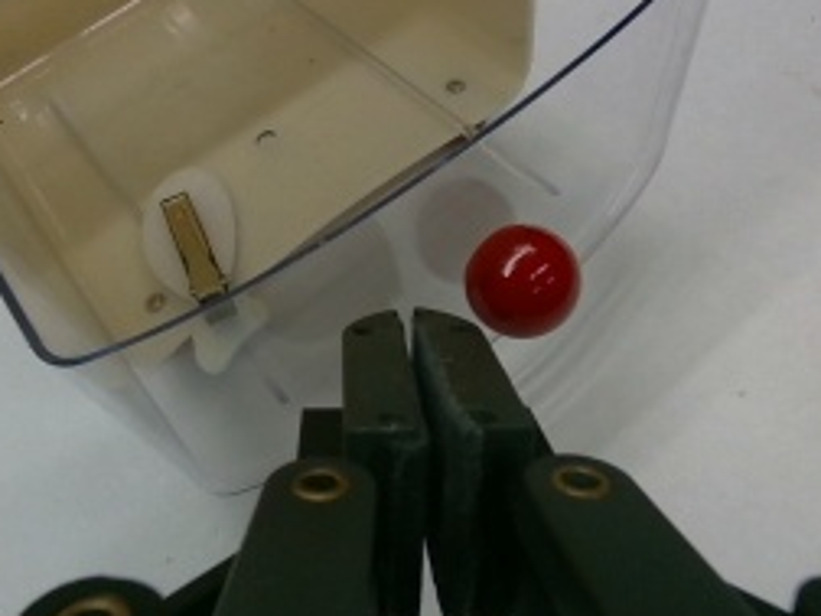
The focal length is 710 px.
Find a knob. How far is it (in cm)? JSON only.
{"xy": [522, 281], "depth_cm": 9.1}
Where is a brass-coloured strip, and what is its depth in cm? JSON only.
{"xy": [197, 249], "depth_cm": 17.3}
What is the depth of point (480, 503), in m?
0.073
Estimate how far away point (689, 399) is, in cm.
15.0
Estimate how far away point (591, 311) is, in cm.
16.4
